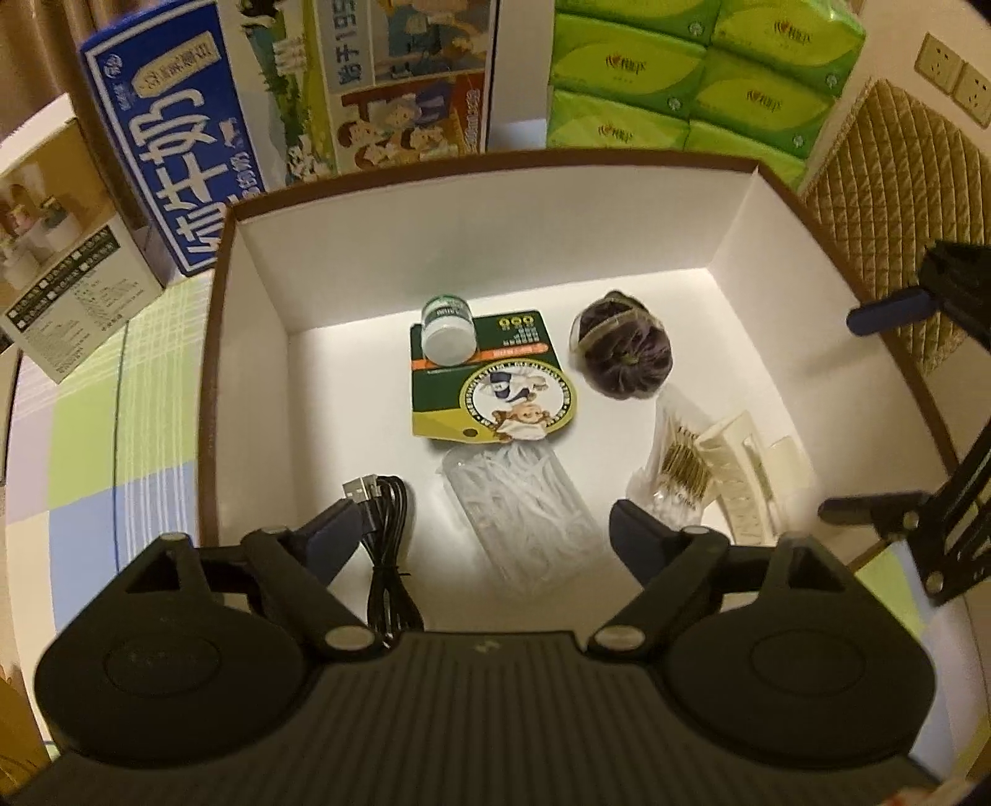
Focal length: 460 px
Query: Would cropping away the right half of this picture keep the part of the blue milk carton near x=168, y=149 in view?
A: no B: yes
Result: B
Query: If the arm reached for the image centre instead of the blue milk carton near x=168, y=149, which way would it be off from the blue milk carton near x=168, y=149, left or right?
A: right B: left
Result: A
